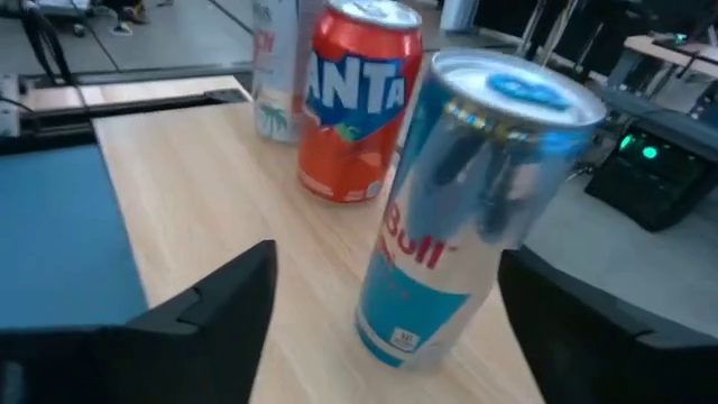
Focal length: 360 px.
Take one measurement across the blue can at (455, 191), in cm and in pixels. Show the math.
Actual span ≈ 13.5 cm
Opposite edges: (365, 345), (532, 62)
Apparent span = √((532 − 365)² + (345 − 62)²) = 329 px
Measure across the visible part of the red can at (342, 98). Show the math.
Actual span ≈ 6.0 cm
Opposite edges: (305, 92), (404, 108)
Apparent span = √((404 − 305)² + (108 − 92)²) = 100 px
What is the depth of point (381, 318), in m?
0.156
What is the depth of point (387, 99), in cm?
20.4
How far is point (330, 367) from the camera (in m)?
0.159
